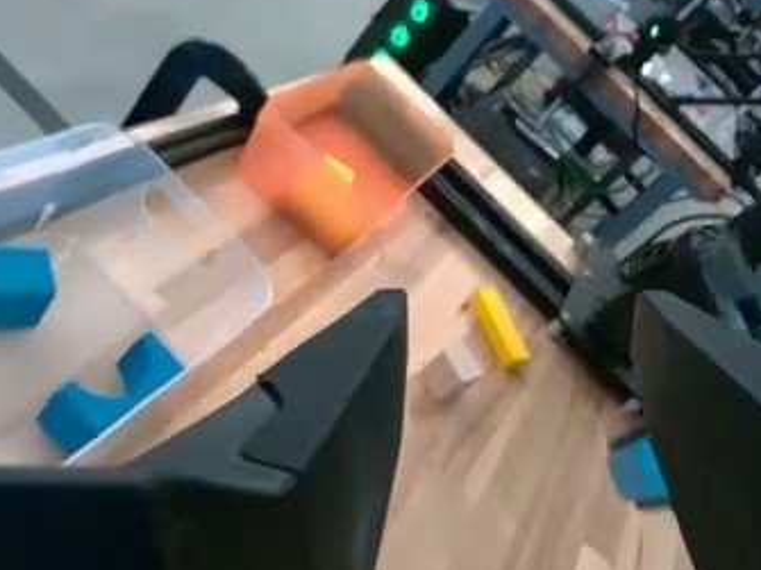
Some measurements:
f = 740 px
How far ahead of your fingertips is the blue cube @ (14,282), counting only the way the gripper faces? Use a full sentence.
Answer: Along where the gripper points, the separation between its tips and the blue cube @ (14,282) is 22.6 cm.
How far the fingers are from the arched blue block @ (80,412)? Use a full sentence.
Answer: The Euclidean distance from the gripper fingertips to the arched blue block @ (80,412) is 30.6 cm.
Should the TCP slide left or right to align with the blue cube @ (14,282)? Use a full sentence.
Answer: To bring the tool in line with the blue cube @ (14,282), nudge it left.
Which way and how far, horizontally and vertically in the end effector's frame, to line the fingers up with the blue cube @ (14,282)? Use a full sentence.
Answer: It's 23.3 cm to the left and 10.6 cm down in the gripper's frame.
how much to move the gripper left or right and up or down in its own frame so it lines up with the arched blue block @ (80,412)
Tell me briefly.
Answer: You'd move 18.9 cm to the left and 15.2 cm down.
